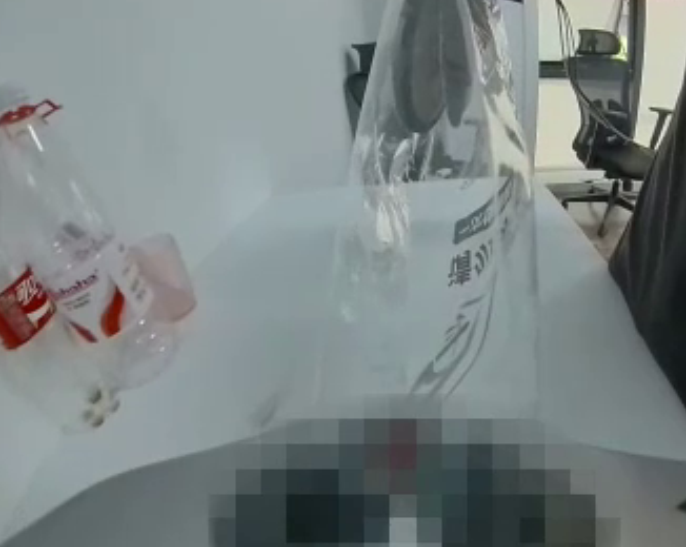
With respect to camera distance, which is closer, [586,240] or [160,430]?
[160,430]

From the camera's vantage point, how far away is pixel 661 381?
17.8 centimetres

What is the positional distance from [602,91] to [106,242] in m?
2.70

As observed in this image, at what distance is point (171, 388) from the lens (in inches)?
12.48

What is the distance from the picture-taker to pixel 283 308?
1.283ft

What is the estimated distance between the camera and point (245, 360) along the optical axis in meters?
0.33

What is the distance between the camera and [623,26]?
131.5cm

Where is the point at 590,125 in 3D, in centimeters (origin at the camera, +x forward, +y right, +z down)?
(138.8, 141.6, -86.8)

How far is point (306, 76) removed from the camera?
92.3cm

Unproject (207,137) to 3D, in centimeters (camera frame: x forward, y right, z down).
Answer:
(51.6, -24.1, -23.1)

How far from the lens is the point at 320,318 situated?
359mm

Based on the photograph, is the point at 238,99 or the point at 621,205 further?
the point at 621,205

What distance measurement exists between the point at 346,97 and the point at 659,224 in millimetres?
1455

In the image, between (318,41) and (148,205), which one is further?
(318,41)

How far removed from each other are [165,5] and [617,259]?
2.331ft

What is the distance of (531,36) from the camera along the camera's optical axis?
1.41 metres

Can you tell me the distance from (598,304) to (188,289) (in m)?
0.50
